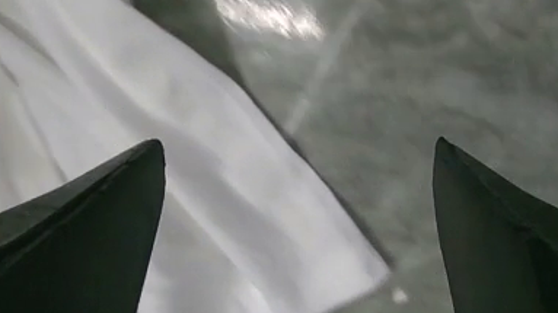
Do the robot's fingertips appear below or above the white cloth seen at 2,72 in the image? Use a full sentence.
The robot's fingertips appear below the white cloth seen at 2,72 in the image.
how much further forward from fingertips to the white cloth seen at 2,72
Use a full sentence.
Measured along the approach axis, the fingertips are short of the white cloth seen at 2,72 by 0.090 m.
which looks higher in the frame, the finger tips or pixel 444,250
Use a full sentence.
In the frame, the finger tips appear higher than pixel 444,250.
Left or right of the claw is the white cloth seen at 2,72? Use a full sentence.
To center on the white cloth seen at 2,72, the arm must translate left.
